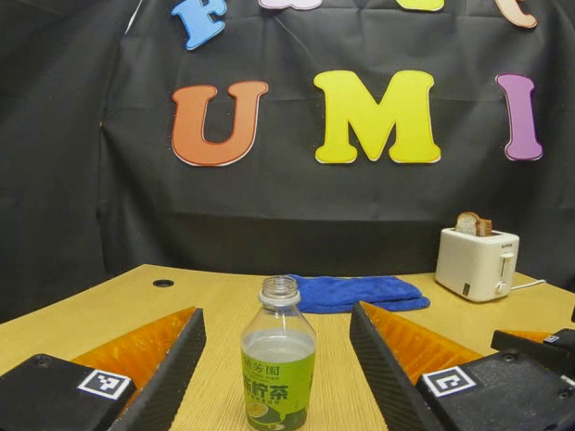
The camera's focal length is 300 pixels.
How far into the scene is the surface at <102, 14>, counting from the camera (mm)? Number only.
685
Say whether the surface at <167, 284> sits closer to the lens than the surface at <213, 97> does. Return a boolean.
true
Depth of the surface at <524, 156> from the viewer (mm)? Number only.
641
